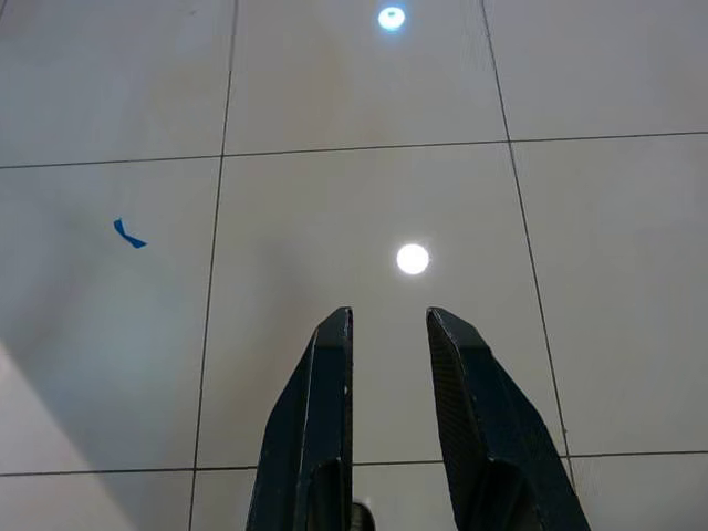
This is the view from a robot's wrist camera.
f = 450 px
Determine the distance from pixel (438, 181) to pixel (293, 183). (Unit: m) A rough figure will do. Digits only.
0.27

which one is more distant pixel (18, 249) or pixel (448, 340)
pixel (18, 249)

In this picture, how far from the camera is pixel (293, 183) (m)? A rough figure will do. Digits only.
0.84

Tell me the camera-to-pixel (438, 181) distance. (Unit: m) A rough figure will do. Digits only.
0.83

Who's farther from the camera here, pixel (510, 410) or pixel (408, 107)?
pixel (408, 107)

